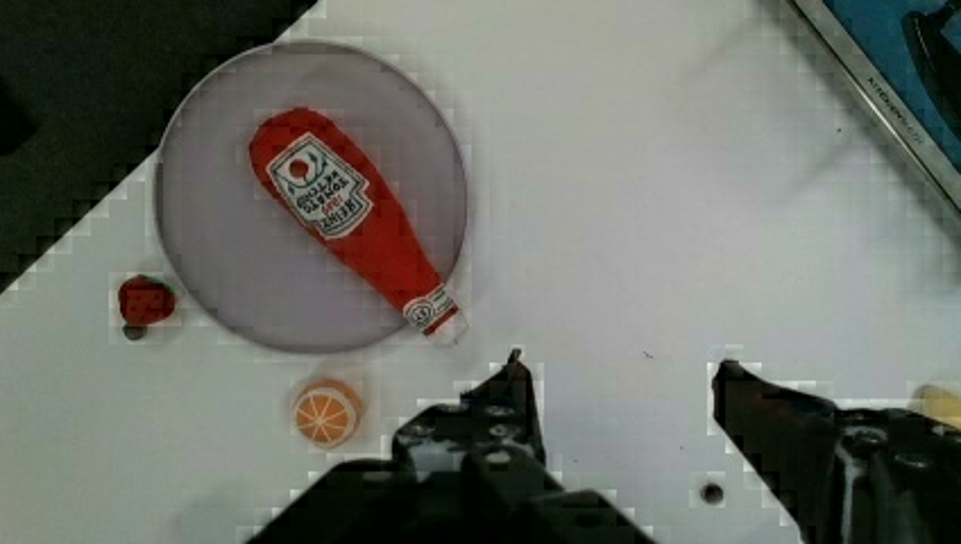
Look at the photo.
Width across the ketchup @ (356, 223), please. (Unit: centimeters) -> It's about 5.8 centimeters across.
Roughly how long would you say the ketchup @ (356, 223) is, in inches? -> Roughly 8.3 inches at its longest.
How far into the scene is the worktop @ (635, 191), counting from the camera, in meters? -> Maybe 0.554 meters.
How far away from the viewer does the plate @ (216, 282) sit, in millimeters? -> I'd estimate 551 millimeters.
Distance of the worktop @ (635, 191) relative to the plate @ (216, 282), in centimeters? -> Somewhere around 33.7 centimeters.
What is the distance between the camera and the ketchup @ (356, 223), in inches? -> Depth: 20.0 inches.
